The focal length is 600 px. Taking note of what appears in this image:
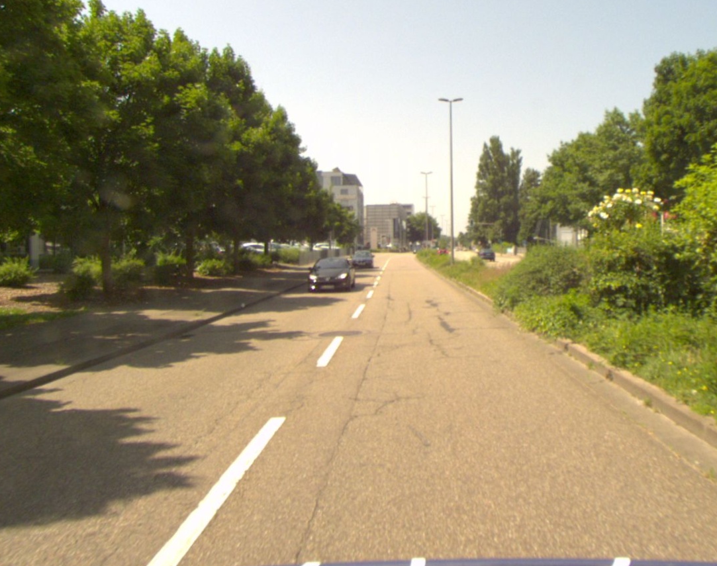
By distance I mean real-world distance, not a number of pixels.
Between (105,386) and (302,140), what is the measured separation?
37.3 m

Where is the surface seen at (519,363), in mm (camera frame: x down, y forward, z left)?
(1189, 8794, -2425)

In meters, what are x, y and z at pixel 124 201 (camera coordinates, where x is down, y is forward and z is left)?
(-2.50, 19.09, 6.97)

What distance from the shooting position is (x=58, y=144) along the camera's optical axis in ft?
46.0

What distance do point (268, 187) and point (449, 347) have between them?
1678 centimetres

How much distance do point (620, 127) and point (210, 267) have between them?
3700 cm

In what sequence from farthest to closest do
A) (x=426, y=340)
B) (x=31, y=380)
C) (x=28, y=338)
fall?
(x=28, y=338), (x=426, y=340), (x=31, y=380)

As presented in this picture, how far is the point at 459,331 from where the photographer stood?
41.0ft

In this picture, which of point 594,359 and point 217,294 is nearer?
point 594,359

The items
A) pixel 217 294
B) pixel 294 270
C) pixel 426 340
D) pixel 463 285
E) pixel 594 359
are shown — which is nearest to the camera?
pixel 594 359

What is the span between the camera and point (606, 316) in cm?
929

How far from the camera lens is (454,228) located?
35.7 metres

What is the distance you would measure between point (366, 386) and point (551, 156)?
73.7 m

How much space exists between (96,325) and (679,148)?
1048 inches

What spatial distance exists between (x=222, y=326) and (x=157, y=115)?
7.13 m

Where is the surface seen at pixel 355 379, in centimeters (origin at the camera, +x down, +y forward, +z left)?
(129, 820, -1)

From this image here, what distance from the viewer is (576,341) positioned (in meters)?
8.85

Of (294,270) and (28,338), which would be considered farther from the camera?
(294,270)

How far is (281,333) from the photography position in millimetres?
13244

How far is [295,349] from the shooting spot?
435 inches

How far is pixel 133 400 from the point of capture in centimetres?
778

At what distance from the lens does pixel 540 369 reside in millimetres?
8331

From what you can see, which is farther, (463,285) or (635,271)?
(463,285)
